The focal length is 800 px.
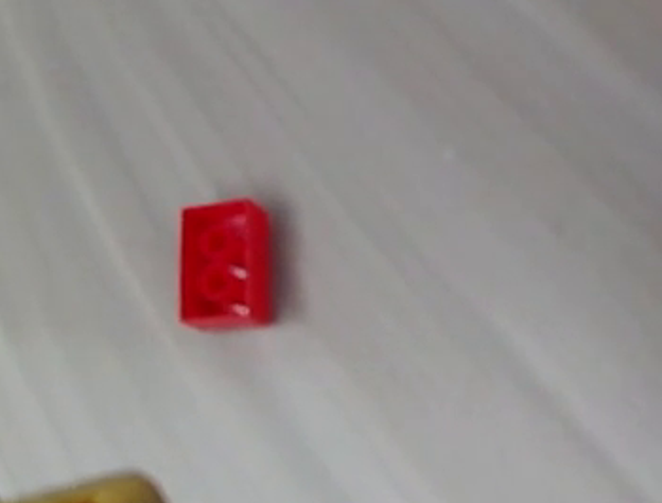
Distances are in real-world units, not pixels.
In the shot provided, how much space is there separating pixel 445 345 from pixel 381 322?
2.7 centimetres

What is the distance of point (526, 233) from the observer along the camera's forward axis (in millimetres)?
293

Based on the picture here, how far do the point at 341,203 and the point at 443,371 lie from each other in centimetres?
8.0

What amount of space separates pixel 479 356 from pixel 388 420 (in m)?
0.042

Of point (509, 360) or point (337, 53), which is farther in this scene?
point (337, 53)

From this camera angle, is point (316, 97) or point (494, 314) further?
point (316, 97)

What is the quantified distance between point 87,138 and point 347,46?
139 mm

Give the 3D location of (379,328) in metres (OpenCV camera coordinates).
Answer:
(0.018, 0.029, 0.304)

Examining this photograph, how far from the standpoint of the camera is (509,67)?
312mm

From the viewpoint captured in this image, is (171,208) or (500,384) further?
(171,208)

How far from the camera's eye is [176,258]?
343 mm

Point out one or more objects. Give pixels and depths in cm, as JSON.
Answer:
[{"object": "red brick", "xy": [226, 267], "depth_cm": 31.2}]

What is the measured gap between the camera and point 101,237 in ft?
1.180

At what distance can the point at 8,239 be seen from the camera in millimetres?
380

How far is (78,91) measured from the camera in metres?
0.389

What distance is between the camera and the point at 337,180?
32.6 cm

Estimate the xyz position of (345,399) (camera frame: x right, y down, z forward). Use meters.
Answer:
(0.004, 0.057, 0.301)

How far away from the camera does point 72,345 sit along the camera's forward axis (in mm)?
351
